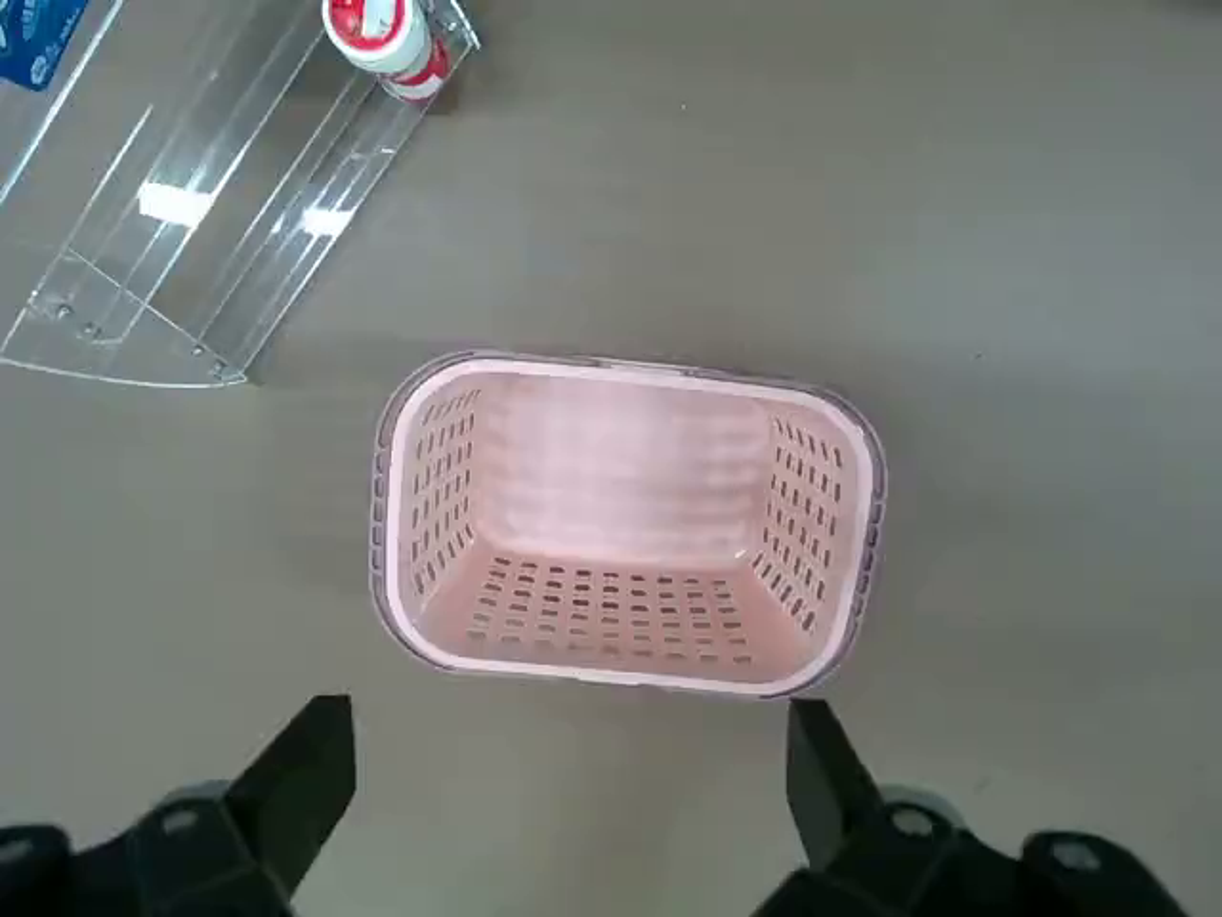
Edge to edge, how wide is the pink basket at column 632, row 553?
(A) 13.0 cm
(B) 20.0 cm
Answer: B
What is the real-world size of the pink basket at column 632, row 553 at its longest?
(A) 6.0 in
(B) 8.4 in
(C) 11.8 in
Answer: C
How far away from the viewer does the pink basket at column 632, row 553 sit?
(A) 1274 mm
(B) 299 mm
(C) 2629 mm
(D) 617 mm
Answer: D
